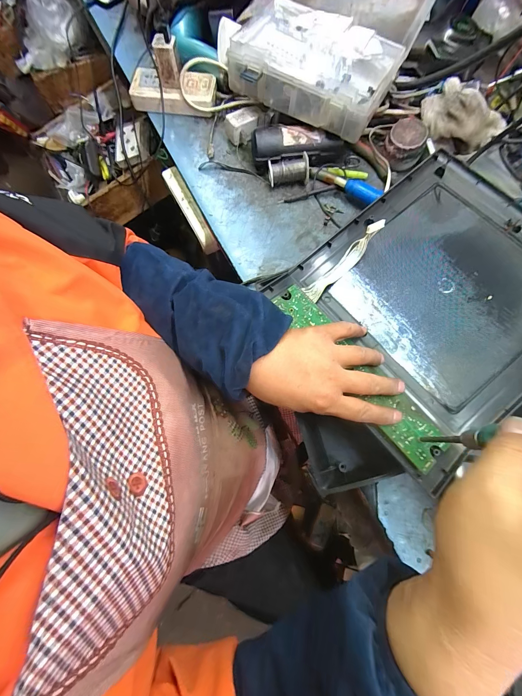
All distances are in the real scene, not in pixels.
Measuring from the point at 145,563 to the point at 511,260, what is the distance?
1.687ft

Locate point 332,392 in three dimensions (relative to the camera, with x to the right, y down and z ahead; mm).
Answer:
(70, 43, 278)

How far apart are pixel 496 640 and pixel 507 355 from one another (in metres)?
0.304

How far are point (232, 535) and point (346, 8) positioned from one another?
2.934 ft

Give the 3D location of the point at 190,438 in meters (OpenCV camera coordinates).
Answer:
(-0.071, 0.091, 0.285)

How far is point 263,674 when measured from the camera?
213mm

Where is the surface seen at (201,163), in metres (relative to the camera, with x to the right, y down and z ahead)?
(-0.105, -0.328, 0.506)

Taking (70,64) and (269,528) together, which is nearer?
(269,528)

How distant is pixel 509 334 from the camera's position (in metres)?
0.346

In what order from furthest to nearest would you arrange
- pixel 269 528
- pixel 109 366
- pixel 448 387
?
pixel 269 528, pixel 448 387, pixel 109 366

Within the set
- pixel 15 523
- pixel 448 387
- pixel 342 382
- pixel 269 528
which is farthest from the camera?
pixel 269 528

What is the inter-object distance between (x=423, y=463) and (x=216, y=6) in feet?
2.573

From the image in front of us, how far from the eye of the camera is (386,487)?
351 millimetres

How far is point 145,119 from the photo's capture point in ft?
2.088

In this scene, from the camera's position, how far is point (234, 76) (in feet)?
1.448

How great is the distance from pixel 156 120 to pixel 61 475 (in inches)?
24.71

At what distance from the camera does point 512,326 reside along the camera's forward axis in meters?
0.347

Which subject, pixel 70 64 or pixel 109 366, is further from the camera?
pixel 70 64

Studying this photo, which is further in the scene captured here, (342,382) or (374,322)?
(374,322)

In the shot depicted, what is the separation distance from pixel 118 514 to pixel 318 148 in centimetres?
56.1

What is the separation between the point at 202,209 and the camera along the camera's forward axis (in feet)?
1.560

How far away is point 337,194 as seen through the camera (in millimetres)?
493

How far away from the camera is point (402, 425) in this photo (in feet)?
1.019
